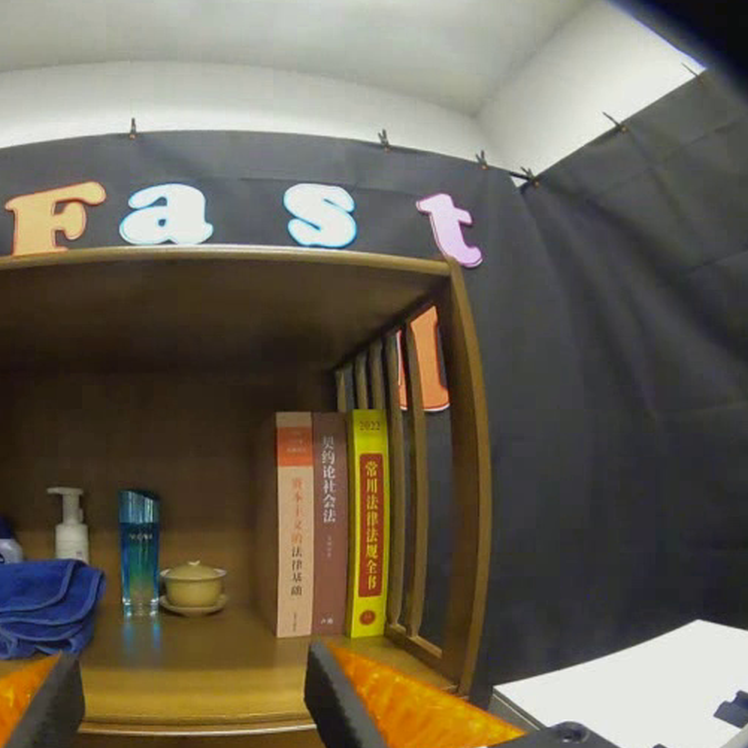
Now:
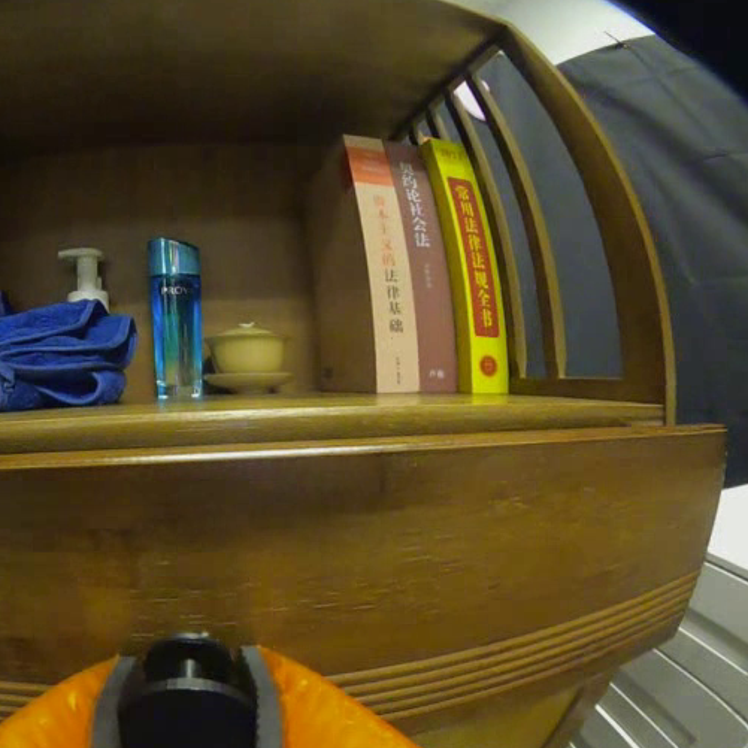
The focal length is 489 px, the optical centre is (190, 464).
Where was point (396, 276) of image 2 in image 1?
[301, 549]
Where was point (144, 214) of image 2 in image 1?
[117, 446]
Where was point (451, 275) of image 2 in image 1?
[349, 544]
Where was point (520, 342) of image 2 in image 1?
[397, 595]
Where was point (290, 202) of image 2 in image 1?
[241, 443]
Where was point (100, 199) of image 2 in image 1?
[83, 431]
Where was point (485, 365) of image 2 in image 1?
[365, 617]
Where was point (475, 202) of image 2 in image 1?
[381, 476]
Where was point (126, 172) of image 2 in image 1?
[105, 405]
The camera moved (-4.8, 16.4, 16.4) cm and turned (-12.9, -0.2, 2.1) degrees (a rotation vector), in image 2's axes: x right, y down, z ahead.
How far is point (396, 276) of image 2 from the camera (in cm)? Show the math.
Match in image 1: (301, 549)
Lens distortion: too large to triangulate
Depth ~ 35.4 cm
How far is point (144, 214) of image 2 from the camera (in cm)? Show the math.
Match in image 1: (117, 446)
Lens distortion: too large to triangulate
Depth ~ 50.6 cm
